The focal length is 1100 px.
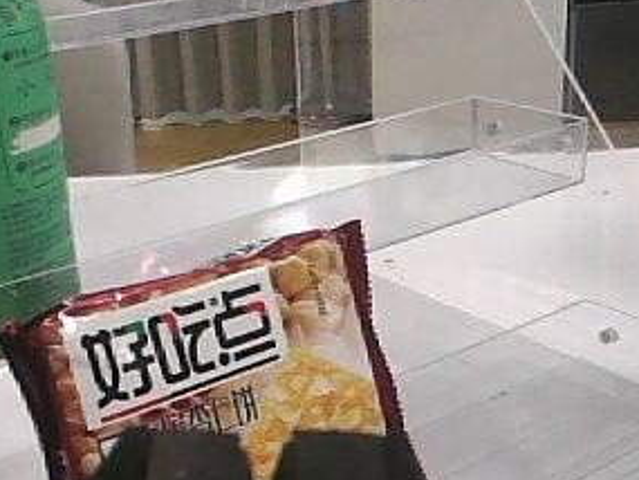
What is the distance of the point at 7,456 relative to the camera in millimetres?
515

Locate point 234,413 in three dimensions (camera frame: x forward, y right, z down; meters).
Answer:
(0.375, -0.029, 0.060)

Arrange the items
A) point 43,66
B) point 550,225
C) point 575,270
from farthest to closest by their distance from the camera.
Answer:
1. point 550,225
2. point 575,270
3. point 43,66

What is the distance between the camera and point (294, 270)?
1.297ft

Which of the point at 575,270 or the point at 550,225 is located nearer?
the point at 575,270

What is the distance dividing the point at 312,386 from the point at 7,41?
159 millimetres

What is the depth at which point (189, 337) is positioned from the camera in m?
0.367

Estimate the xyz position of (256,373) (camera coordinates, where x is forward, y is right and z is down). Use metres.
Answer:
(0.381, -0.022, 0.047)

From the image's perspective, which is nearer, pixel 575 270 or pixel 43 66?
pixel 43 66

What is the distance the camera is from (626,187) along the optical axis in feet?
2.773

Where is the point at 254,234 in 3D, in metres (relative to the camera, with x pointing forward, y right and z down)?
(0.419, -0.025, -0.002)

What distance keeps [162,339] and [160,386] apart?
0.051 ft

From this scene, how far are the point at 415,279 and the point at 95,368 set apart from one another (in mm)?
377

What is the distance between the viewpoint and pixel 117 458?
4.11 inches

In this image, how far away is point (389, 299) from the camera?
671 mm

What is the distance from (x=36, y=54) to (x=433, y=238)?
44.4cm

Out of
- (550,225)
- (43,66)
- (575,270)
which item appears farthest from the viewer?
(550,225)

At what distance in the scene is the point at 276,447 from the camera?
385mm

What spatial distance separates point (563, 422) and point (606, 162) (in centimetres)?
43.1

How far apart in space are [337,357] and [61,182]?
0.118m

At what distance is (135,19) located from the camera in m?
0.434

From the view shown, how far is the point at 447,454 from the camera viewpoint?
19.68 inches
